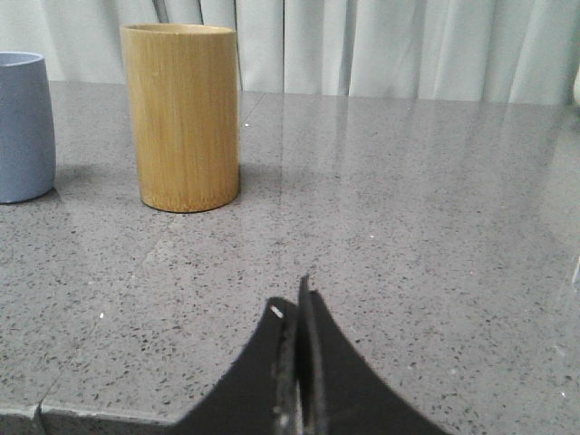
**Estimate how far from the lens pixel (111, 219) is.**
Around 334 millimeters.

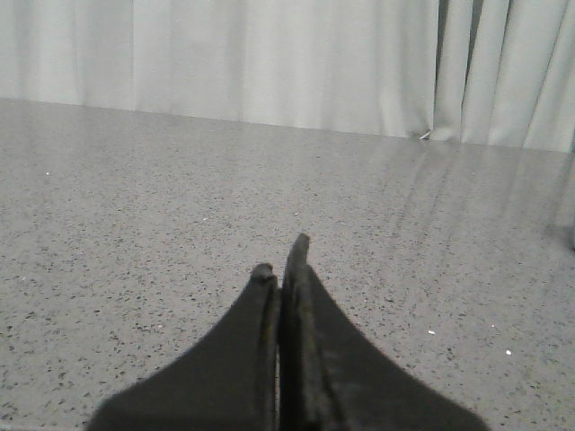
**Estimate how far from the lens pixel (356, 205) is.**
Around 457 millimeters.

